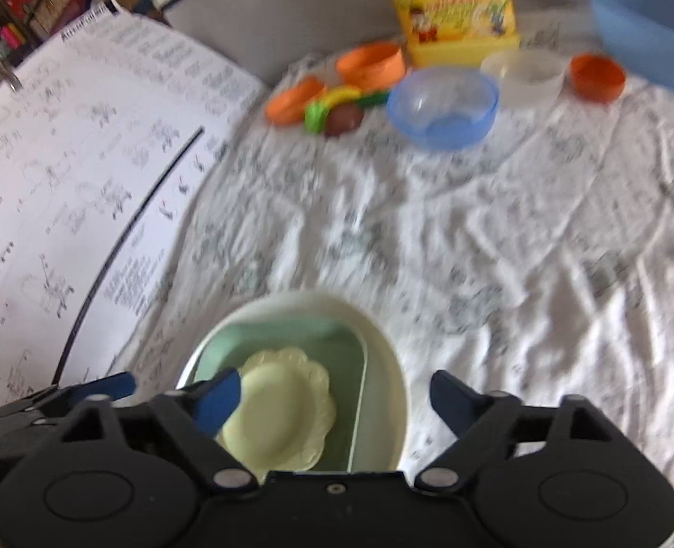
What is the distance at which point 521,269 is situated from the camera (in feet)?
0.709

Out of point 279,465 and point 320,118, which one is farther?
point 320,118

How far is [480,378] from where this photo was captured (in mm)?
190

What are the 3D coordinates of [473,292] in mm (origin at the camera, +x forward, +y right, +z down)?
(222, 90, 12)

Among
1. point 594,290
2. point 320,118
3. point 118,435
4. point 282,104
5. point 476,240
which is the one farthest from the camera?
point 282,104

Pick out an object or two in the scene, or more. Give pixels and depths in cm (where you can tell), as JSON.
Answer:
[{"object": "clear white shallow bowl", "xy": [525, 72]}, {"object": "mint-green square plate", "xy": [284, 336], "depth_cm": 25.3}, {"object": "large cream round plate", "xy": [382, 356], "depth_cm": 20.4}, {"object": "small orange bowl", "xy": [598, 76], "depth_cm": 26.1}, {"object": "translucent blue plastic bowl", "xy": [441, 104], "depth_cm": 34.2}, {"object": "scalloped pale-yellow plastic plate", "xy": [281, 403], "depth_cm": 22.6}]

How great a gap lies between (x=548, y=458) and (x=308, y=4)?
0.674 metres

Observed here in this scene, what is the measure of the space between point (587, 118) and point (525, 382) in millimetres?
277

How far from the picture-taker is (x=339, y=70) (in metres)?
0.415

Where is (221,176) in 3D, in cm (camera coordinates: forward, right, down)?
(45.7, -15.9, -13.6)

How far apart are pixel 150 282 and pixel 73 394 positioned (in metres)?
0.246

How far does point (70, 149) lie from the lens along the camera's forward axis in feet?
1.305

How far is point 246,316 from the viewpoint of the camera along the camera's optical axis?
0.271 m

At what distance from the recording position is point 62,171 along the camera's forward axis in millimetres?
384

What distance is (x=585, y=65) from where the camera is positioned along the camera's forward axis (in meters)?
0.265

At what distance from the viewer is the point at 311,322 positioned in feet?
0.800

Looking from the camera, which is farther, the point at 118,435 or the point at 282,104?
the point at 282,104

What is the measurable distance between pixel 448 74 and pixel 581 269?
0.747 ft
